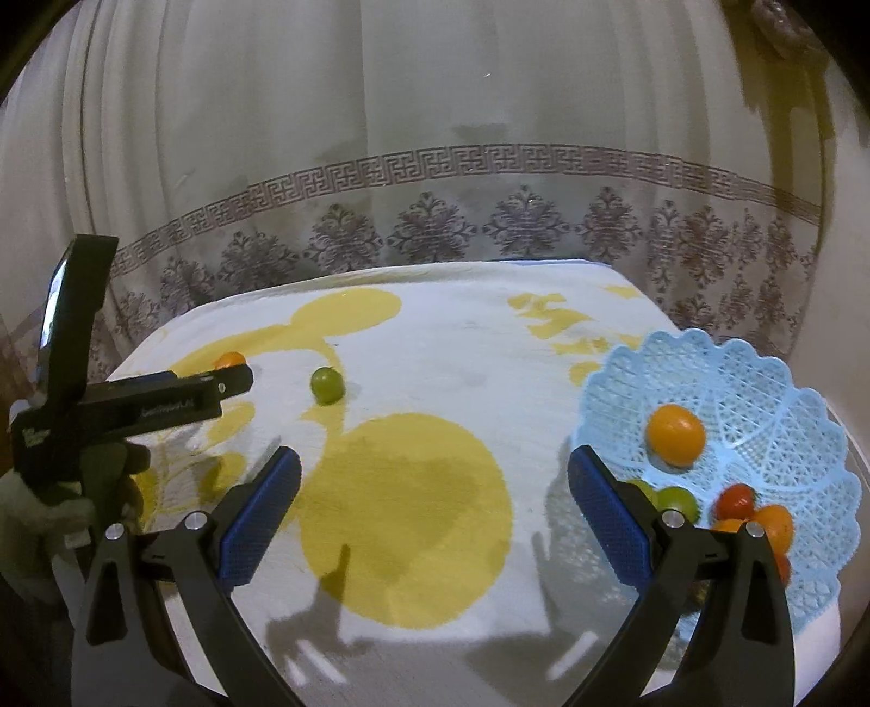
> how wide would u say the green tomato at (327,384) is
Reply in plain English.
About 1.1 inches across.
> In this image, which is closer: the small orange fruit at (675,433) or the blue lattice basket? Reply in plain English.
That would be the small orange fruit.
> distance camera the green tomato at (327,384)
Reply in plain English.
About 10.7 inches.
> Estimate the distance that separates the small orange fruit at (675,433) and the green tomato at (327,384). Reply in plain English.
~10.3 inches
